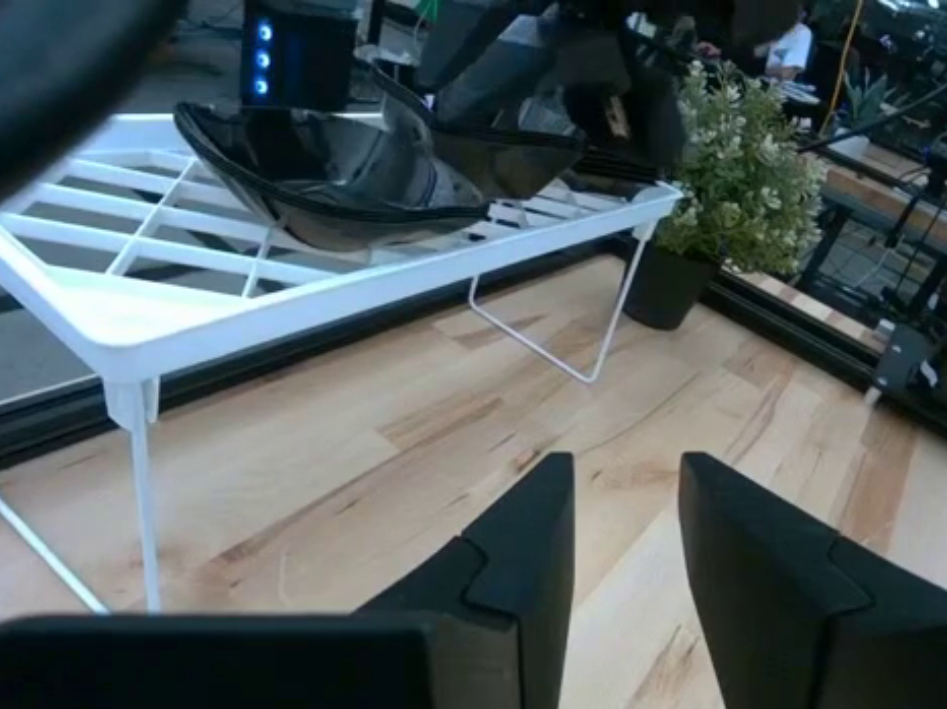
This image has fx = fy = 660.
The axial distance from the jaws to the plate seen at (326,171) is 15.1 centimetres.
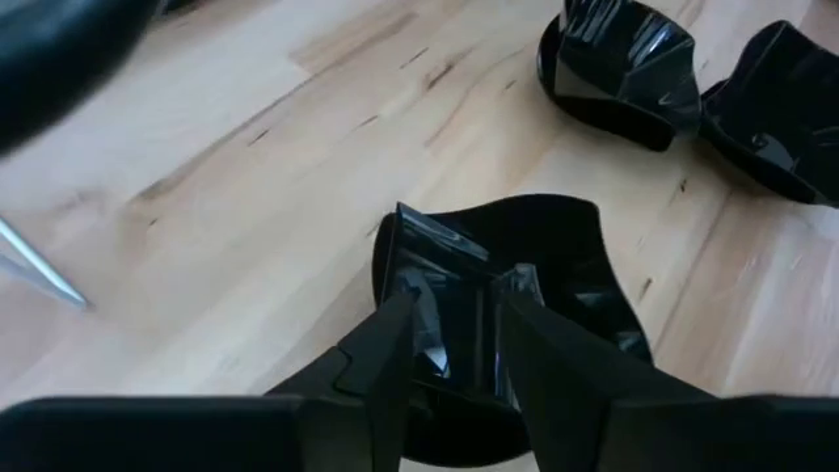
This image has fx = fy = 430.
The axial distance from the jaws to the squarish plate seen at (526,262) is 5.4 centimetres.
